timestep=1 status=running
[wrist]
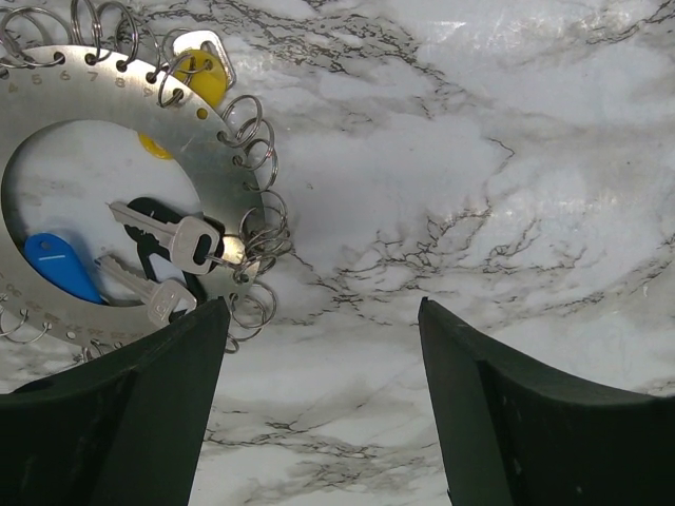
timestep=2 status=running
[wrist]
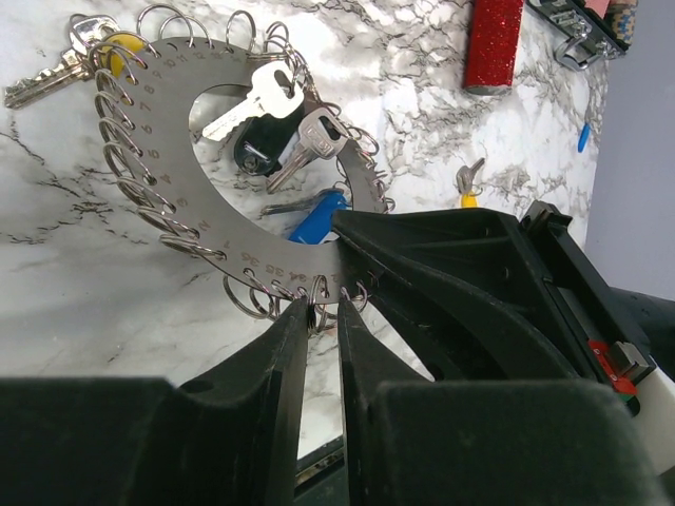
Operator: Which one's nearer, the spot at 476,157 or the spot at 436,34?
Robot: The spot at 436,34.
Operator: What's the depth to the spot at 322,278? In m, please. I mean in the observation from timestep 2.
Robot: 0.176 m.
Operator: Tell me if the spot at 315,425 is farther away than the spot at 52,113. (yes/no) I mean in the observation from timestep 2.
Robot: Yes.
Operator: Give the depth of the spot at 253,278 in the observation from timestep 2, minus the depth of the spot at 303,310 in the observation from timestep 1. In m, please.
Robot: -0.059 m.
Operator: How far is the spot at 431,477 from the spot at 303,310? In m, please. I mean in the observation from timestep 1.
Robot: 0.147 m.
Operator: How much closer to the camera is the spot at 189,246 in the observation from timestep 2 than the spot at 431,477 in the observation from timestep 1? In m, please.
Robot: 0.127 m.
